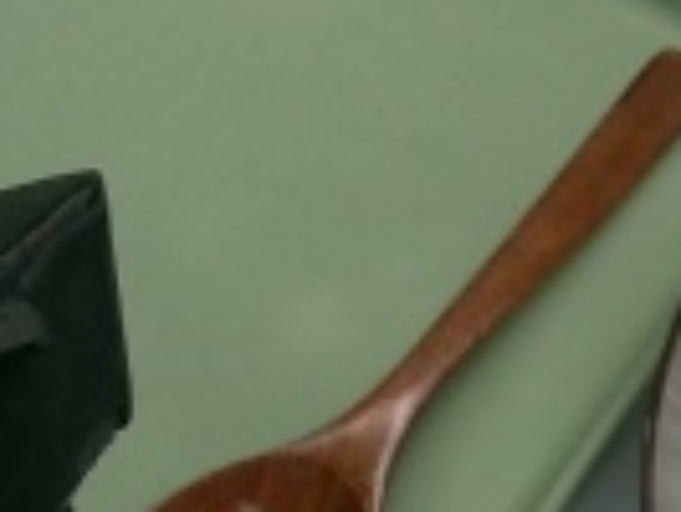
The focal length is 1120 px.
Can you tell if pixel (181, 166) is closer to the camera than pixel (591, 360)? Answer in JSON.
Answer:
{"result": false}
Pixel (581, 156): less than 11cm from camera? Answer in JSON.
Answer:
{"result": false}
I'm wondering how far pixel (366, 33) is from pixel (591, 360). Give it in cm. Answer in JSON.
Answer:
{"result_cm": 9.8}
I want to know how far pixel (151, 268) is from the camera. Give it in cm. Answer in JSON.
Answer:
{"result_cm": 23.4}
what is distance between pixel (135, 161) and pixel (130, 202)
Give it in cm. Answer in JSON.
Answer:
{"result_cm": 1.1}
